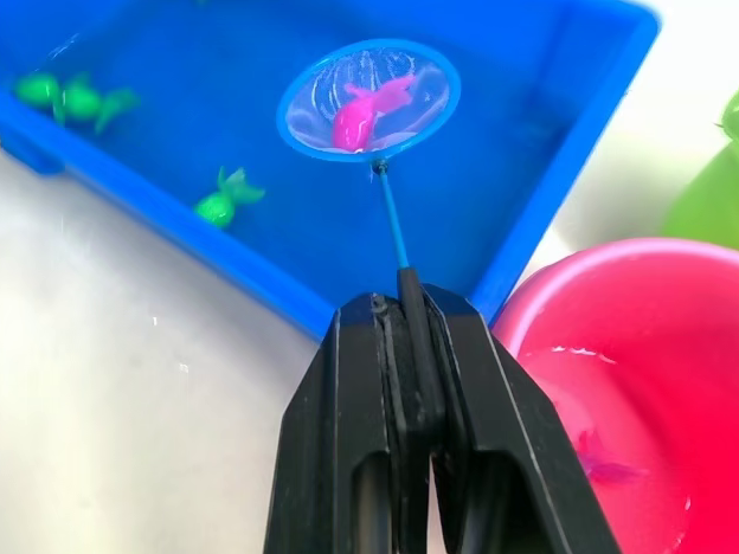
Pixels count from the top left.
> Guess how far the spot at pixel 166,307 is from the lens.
Approx. 24.4 cm.
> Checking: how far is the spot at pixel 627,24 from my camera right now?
Approx. 21.0 cm.
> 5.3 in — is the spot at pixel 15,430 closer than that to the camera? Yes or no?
No.
